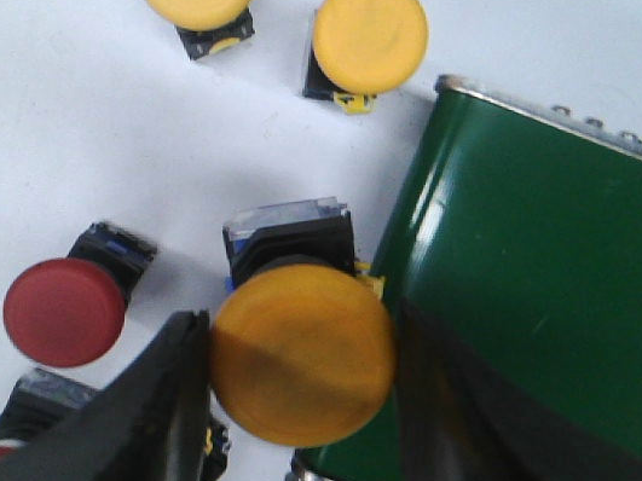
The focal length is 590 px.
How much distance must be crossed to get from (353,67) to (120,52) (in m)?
0.117

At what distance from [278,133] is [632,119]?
0.171 metres

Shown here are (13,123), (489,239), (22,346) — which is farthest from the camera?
(13,123)

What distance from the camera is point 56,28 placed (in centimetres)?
24.8

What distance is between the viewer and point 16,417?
9.32 inches

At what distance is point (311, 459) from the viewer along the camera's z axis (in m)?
0.226

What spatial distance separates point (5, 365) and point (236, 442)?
11.2 centimetres

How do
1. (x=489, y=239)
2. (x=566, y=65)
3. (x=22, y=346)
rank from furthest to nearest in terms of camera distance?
(x=566, y=65), (x=489, y=239), (x=22, y=346)

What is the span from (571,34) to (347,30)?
0.468ft

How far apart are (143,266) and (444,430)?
0.570ft

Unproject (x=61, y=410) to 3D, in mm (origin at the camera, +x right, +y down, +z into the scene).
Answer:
(-108, 70, 247)

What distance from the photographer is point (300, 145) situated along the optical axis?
0.886ft

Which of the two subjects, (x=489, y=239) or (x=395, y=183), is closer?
(x=489, y=239)

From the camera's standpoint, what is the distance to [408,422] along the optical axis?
119 millimetres

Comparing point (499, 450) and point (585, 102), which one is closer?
point (499, 450)

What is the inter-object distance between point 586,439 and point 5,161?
0.830ft

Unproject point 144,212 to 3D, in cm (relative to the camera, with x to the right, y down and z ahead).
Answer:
(-8.0, -1.3, 26.6)

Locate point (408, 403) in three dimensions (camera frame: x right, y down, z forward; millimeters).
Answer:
(17, 32, 119)

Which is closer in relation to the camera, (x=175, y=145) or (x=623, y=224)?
(x=623, y=224)

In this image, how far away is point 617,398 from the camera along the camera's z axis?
23.5 cm

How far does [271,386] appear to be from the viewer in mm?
119

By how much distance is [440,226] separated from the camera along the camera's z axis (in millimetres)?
214

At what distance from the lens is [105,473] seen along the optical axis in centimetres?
6.5
